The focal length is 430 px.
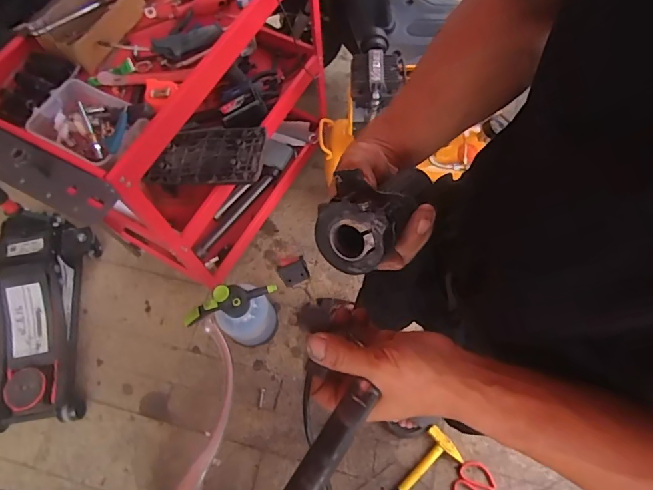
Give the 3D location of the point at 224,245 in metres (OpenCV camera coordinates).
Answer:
(-0.297, 0.001, 1.271)

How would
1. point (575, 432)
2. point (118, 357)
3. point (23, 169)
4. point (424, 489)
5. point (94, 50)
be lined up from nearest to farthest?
point (575, 432) < point (23, 169) < point (94, 50) < point (424, 489) < point (118, 357)

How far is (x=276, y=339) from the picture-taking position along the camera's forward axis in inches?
49.92

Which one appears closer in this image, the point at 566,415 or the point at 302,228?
the point at 566,415

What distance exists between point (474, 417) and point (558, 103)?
20.8 centimetres

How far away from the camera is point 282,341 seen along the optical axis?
1.268 meters

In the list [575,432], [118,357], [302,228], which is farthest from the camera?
[302,228]

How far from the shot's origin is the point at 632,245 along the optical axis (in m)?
0.213

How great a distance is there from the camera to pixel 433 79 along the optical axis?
37.3 cm

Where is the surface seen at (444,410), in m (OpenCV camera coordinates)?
(0.083, 0.117, 0.306)

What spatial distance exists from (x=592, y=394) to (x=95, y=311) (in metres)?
1.312

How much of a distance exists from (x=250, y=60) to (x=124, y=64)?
0.443 m

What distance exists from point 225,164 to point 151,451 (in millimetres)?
788

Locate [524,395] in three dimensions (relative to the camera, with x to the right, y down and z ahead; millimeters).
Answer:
(138, 105, 303)

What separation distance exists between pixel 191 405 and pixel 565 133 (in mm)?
1204

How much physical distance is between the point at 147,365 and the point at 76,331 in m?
0.225

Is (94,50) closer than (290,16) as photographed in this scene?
Yes

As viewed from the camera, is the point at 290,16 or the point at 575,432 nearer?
the point at 575,432

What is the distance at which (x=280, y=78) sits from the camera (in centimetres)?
114.7

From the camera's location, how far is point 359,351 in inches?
12.20

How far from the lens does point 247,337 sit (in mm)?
1171

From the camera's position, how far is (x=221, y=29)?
82.1cm

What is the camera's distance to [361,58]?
37.90 inches
